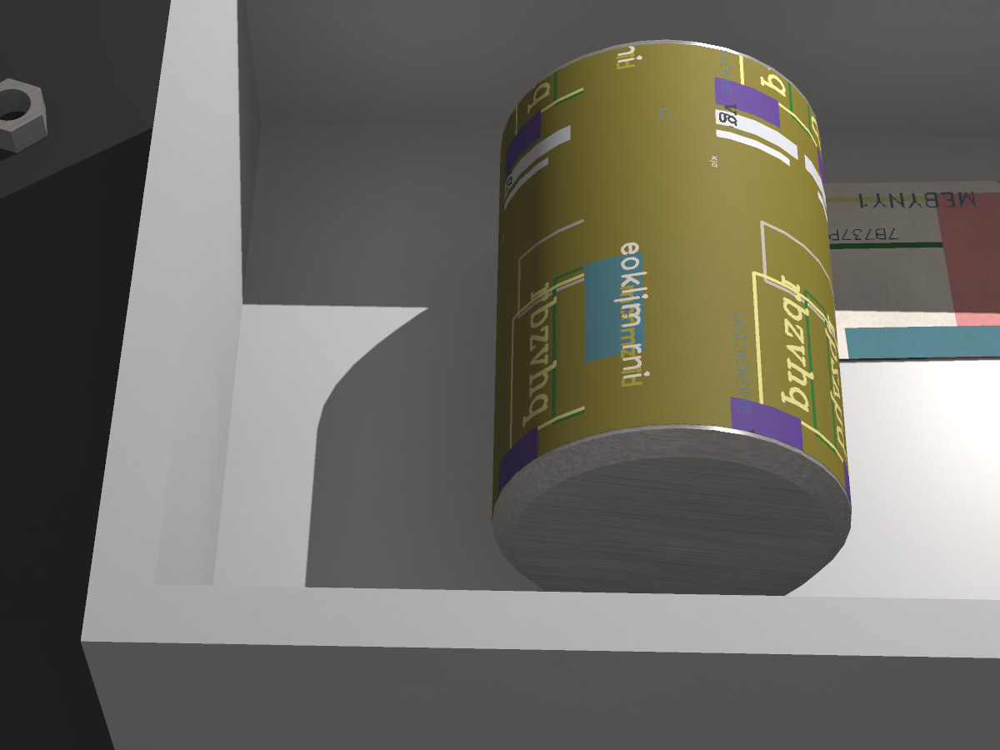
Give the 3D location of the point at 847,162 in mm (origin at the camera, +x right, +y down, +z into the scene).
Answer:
(88, -54, 567)

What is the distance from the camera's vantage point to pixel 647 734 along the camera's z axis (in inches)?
17.09

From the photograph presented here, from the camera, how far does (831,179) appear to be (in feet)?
1.849

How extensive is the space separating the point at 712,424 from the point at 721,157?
2.70 inches

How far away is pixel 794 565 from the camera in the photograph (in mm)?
466

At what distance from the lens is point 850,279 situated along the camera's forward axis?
54.4cm

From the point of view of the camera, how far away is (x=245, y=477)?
20.15 inches

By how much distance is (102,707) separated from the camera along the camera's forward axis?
42.9 cm

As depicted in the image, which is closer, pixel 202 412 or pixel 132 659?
pixel 132 659

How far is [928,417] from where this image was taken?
52.2 cm

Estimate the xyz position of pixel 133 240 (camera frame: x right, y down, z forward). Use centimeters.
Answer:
(-9.1, -3.3, 55.5)

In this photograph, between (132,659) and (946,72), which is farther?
(946,72)

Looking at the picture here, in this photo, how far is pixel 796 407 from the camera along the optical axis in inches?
17.48

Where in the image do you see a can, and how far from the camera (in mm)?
(667, 330), 445 mm

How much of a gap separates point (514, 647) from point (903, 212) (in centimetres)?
20.1

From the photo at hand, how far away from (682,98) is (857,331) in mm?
87

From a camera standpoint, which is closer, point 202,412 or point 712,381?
point 712,381

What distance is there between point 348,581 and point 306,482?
0.028 meters
